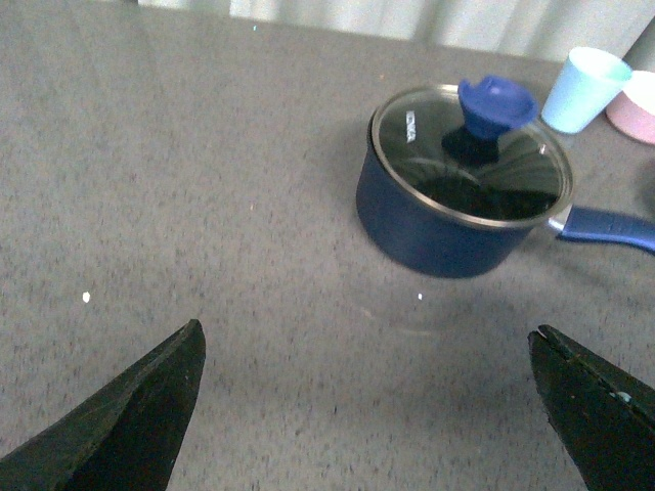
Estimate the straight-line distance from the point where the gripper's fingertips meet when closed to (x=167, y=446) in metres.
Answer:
0.049

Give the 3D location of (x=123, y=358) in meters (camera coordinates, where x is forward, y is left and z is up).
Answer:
(0.276, 0.138, -0.073)

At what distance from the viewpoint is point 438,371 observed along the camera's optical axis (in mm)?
303

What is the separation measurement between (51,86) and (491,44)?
0.617m

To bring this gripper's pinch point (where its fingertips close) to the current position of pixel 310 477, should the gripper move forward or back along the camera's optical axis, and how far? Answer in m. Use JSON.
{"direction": "forward", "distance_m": 0.147}

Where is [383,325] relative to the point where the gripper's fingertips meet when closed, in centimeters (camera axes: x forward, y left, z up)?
(21.9, -3.6, -3.7)

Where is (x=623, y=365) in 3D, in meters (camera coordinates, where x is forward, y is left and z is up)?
(0.328, -0.241, -0.093)

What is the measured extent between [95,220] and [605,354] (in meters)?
0.437

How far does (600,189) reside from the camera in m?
0.468

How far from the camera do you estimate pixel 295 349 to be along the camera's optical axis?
0.298 metres

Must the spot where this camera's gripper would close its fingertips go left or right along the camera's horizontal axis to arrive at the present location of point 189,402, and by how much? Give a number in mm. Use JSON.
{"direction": "left", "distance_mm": 40}

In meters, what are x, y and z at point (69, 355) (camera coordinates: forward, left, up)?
(0.272, 0.173, -0.070)

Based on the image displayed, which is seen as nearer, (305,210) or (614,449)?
(614,449)

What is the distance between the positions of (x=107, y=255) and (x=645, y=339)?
453mm

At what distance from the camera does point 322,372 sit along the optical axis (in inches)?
11.42

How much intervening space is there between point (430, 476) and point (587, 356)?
0.697ft

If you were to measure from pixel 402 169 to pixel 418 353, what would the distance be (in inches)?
5.51

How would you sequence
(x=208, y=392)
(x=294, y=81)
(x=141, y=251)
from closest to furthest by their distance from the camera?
(x=208, y=392), (x=141, y=251), (x=294, y=81)

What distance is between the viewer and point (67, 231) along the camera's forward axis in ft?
1.085

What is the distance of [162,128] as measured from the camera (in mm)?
423

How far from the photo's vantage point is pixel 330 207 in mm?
387

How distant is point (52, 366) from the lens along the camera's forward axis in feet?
0.873

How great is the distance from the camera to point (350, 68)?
1.801ft

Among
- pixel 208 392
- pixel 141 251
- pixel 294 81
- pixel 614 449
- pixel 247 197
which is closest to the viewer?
pixel 614 449

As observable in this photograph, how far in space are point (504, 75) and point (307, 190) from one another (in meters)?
0.402

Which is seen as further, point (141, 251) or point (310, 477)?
point (141, 251)
